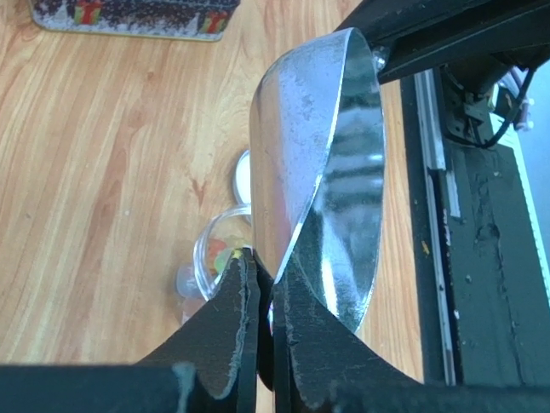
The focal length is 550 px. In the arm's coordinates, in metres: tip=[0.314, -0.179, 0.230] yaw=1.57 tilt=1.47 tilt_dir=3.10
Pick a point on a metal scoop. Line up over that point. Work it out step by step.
Metal scoop: pixel (316, 111)
Spot straight below the gripper: (270, 269)
Offset right in the picture ≈ 0.000 m
Offset up in the picture ≈ 0.033 m
Picture right, in the arm's axes = (cos(yaw), sin(yaw)) = (cos(1.57), sin(1.57)) = (0.001, 1.000)
Picture up, in the arm's axes = (-sin(yaw), cos(yaw)) = (-1.000, 0.001)
Move = offset right * picture right + offset up * picture up = 0.000 * (0.001, 1.000) + 0.033 * (-1.000, 0.001) = (-0.033, 0.000) m
Goal = tip + move = (0.314, -0.179) + (-0.033, 0.000) = (0.281, -0.179) m
Length of the move = sqrt((-0.033)^2 + 0.000^2) = 0.033 m
Lined up before the move (within 0.02 m)? 0.033 >= 0.02, so no
